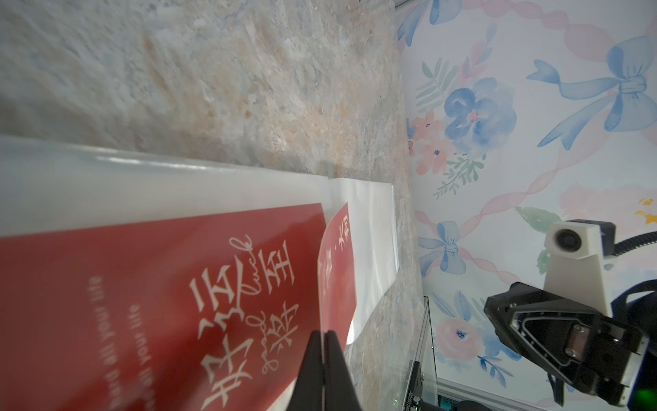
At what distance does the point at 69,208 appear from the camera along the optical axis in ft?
0.212

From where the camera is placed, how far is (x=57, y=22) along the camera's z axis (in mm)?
79

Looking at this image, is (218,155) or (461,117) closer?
(218,155)

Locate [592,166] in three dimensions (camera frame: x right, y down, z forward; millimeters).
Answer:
(523, -79, 445)

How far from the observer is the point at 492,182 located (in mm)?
533

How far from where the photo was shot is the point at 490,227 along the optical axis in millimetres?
557

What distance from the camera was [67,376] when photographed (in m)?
0.057

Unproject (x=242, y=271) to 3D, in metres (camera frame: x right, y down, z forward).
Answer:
(-0.037, 0.026, 0.104)

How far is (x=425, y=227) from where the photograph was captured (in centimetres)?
63.4

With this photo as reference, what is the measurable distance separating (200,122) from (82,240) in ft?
0.250

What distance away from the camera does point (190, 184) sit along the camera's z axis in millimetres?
93

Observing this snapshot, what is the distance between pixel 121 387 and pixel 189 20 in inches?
5.85

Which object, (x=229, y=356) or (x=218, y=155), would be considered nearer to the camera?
(x=229, y=356)

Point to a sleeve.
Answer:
(160, 284)

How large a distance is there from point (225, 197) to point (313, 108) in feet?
0.461

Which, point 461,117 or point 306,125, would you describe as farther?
point 461,117

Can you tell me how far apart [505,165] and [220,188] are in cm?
61.7

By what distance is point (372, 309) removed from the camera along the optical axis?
263 millimetres
